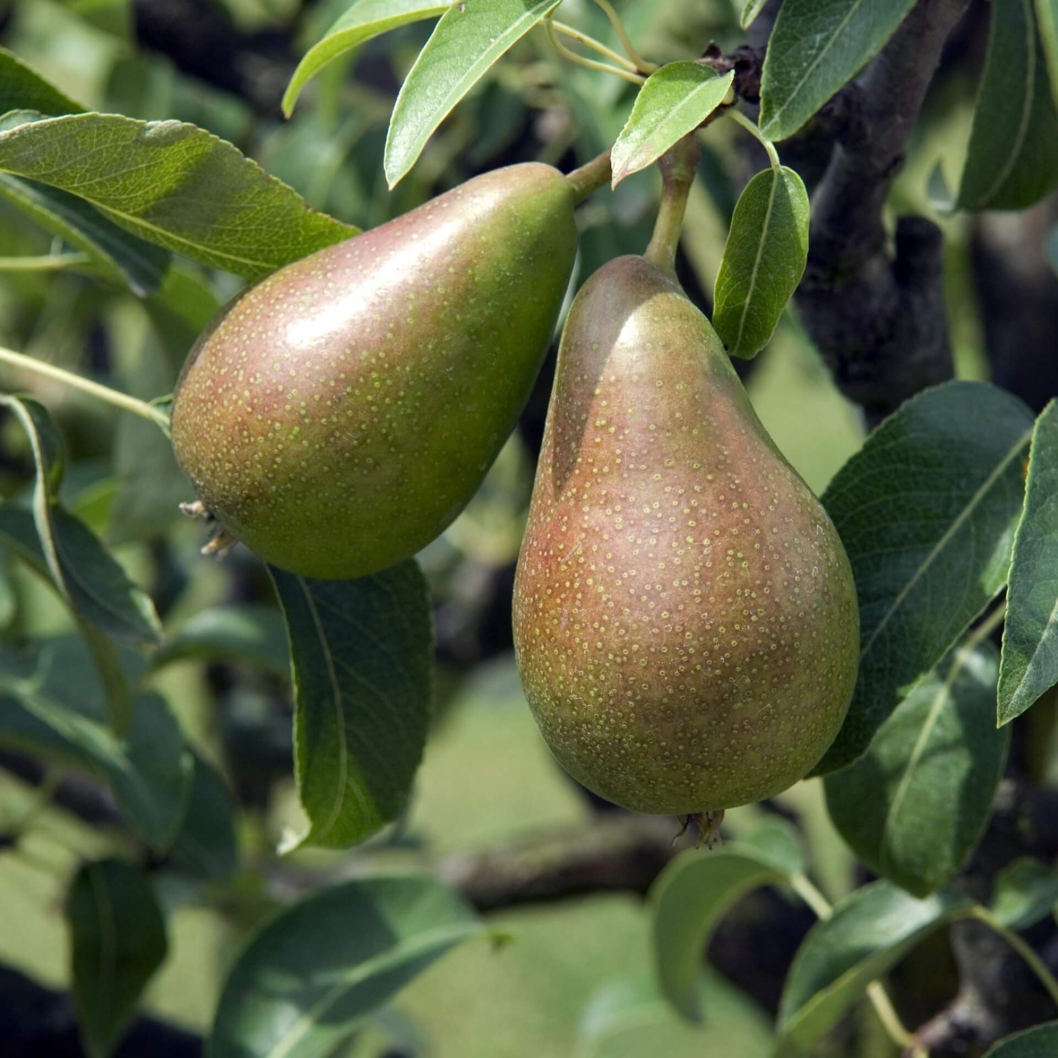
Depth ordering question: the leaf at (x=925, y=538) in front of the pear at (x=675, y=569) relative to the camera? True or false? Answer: false
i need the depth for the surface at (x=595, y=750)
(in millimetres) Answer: I'd estimate 376 mm.
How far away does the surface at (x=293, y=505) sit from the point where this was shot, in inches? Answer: It's roughly 15.6 in from the lens.
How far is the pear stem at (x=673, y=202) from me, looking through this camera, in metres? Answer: The camera is 0.400 m from the pear stem at (x=673, y=202).
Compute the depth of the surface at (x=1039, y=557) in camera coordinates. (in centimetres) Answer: Roughly 37.6 cm.
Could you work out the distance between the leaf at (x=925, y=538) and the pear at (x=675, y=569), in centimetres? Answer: It's about 8.9 cm.
